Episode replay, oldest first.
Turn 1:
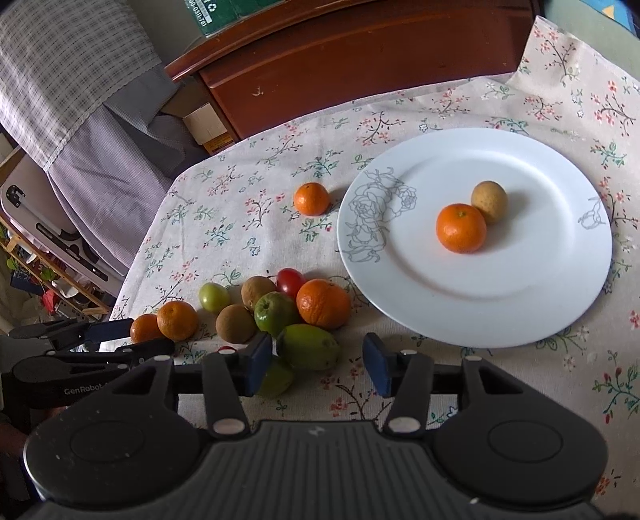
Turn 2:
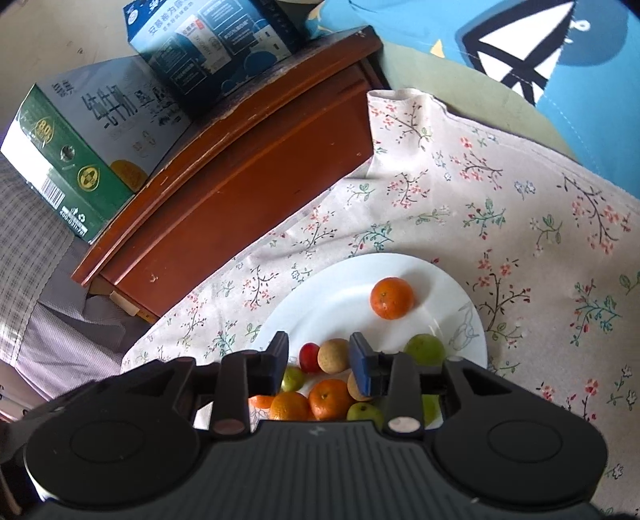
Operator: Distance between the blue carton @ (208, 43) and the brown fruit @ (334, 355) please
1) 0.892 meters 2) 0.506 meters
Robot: 2)
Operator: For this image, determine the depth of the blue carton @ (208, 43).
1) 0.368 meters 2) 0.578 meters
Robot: 1)
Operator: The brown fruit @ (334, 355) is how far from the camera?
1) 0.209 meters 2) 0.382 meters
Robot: 1)
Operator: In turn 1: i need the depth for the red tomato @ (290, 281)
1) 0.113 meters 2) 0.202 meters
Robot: 2)
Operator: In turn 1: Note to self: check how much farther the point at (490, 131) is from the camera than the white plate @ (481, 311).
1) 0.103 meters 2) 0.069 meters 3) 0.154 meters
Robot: 2)
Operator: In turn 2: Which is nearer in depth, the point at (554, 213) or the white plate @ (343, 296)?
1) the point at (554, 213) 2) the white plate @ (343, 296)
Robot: 1)
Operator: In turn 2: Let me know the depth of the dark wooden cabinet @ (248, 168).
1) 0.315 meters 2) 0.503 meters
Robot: 1)
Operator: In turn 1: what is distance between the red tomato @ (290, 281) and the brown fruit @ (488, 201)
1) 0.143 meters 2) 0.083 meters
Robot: 1)
